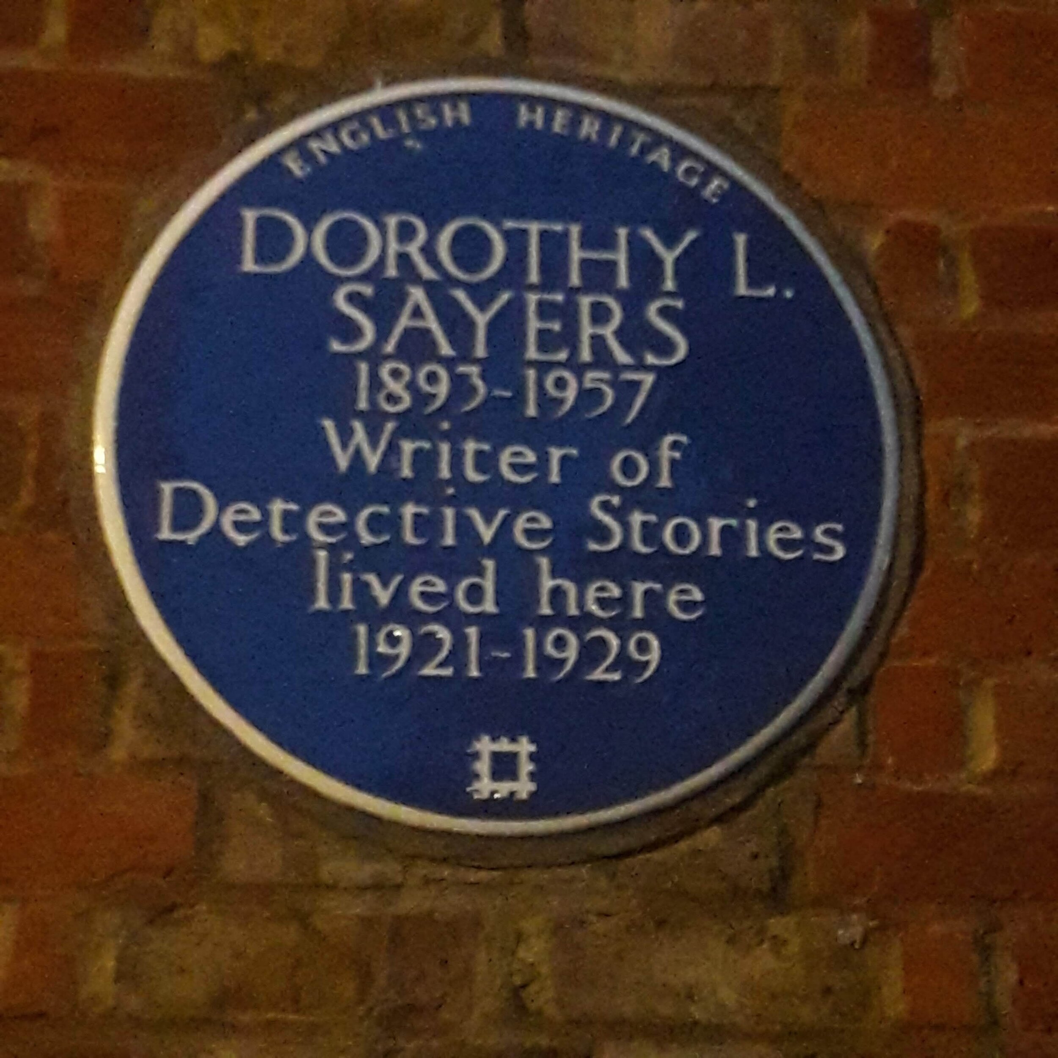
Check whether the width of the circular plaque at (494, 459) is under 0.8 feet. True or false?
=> False
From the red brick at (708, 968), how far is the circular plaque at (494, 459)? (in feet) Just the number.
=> 1.1
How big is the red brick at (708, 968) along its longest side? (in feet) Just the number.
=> 0.7
